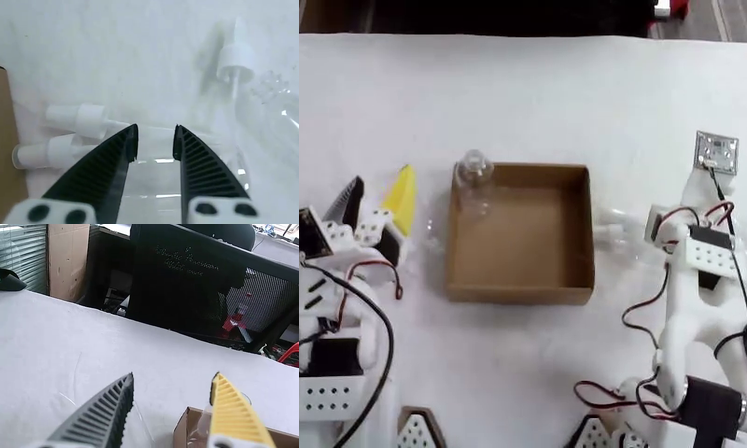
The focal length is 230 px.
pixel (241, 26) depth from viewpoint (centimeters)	18.0
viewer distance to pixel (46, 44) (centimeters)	18.2
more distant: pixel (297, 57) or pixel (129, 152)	pixel (297, 57)
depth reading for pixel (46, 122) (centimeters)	17.1
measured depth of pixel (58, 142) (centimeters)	16.2
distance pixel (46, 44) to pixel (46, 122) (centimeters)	6.2
